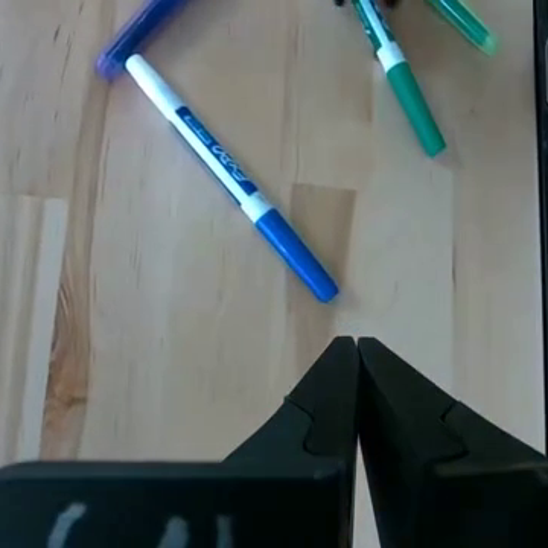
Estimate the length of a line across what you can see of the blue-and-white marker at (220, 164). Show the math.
Actual span ≈ 13.9 cm
Endpoints: (129, 57), (332, 296)
Span in pixels = √((332 − 129)² + (296 − 57)²) = 314 px
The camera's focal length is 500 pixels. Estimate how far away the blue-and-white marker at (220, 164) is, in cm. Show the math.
Depth = focal length × actual span / span in pixels = 500 × 13.9 / 314 = 22.1 cm
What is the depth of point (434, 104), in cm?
25.5
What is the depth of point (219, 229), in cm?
22.1
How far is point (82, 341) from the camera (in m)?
0.20
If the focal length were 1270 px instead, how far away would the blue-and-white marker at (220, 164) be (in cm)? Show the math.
Depth = focal length × actual span / span in pixels = 1270 × 13.9 / 314 = 56.2 cm
